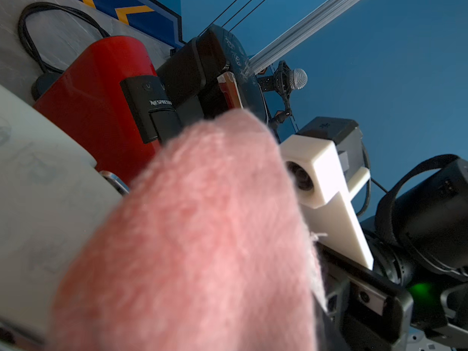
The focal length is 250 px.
How deep is the red machine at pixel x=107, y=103 relative to the fingertips, in the gripper's pointing direction?
Answer: 219 millimeters
Point the gripper at the pink towel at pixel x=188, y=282: going by the camera picture, up or down?
Answer: Up
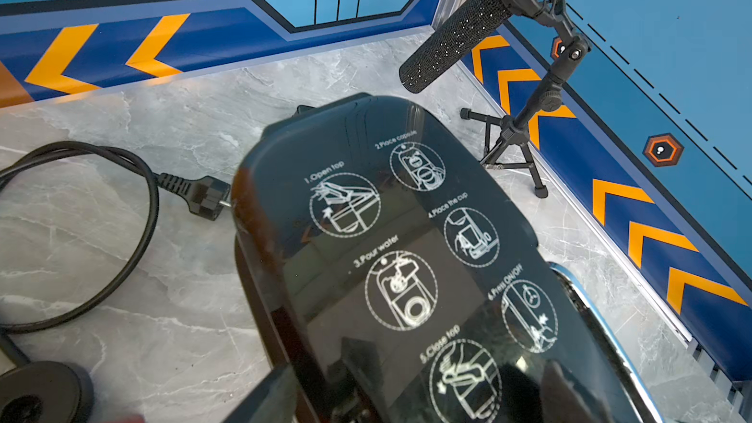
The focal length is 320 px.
How deep is the black plug relative to the fingertips, in the gripper's pointing direction?
Answer: 209 millimeters
